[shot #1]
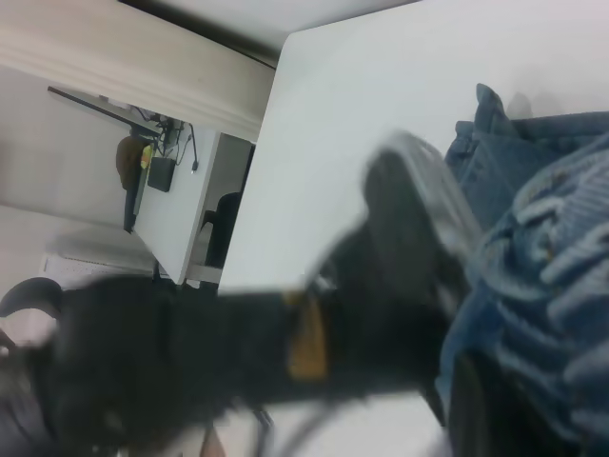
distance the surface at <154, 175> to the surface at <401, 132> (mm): 2047
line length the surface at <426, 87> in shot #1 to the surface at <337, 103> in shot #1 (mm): 184
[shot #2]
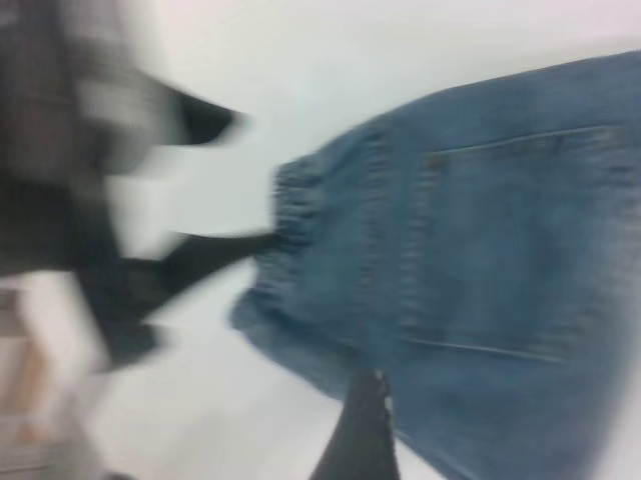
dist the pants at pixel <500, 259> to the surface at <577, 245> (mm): 42
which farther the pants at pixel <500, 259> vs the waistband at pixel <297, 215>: waistband
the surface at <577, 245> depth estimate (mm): 307
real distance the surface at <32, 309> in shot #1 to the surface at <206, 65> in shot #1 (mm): 1706
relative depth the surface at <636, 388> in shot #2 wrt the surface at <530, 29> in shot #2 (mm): -71
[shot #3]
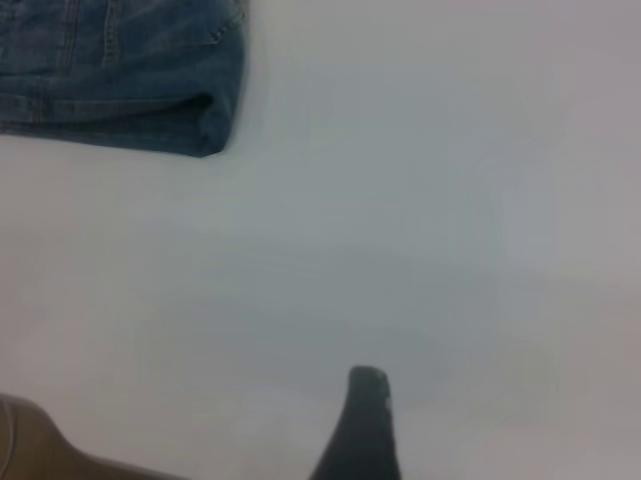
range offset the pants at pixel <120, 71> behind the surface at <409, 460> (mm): 171
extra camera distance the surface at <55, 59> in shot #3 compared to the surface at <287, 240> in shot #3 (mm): 95
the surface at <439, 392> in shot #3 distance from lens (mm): 415
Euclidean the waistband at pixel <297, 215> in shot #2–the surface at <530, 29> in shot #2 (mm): 206
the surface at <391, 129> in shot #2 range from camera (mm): 412
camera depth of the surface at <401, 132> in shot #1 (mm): 559
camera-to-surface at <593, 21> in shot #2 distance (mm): 344
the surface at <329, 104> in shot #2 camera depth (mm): 499
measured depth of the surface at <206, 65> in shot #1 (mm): 990
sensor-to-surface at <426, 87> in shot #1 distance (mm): 536
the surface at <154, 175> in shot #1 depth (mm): 2472
